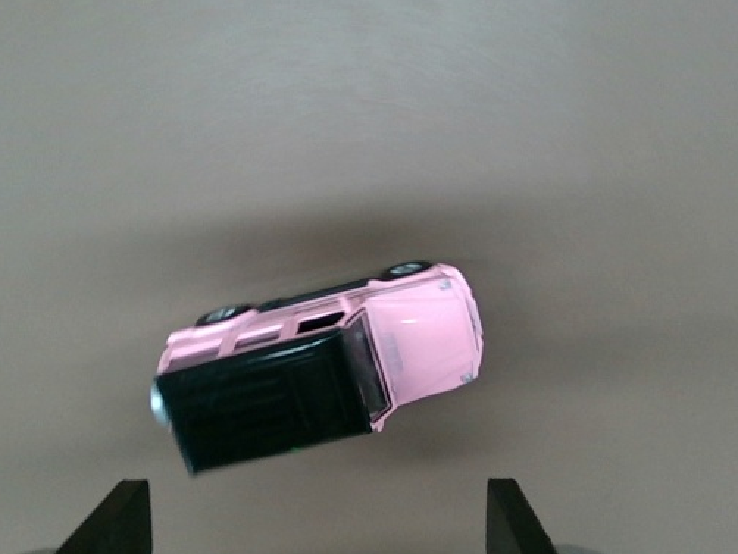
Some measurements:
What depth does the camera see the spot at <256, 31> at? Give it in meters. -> Somewhere near 0.217 meters.
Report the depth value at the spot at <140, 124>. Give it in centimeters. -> 22.4 centimeters, roughly.
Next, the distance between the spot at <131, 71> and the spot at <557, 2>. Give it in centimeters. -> approx 16.7 centimeters
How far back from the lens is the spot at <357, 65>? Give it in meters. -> About 0.221 meters.
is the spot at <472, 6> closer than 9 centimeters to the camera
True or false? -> False
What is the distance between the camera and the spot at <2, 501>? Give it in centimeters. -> 26.4 centimeters.
